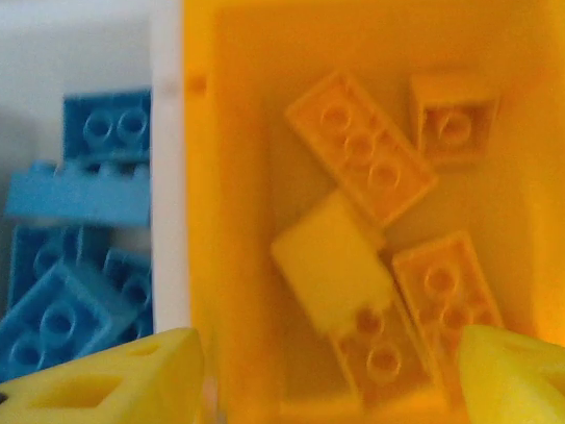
Would the fingertips stop short of the lego brick at (338, 120) with the gripper advancing 15 centimetres? Reply YES or NO.
NO
I'm trying to figure out the layout here. Is the yellow-orange bin at (499, 16) on the left or the right of the lego brick at (338, 120) in the photo?
right
If the gripper moves 4 centimetres straight forward, do its fingertips undershoot the position level with the yellow-orange bin at (499, 16)? Reply YES or NO.
YES
Image-space vertical direction of the lego brick at (338, 120) relative to the yellow-orange bin at (499, 16): up or down?
down
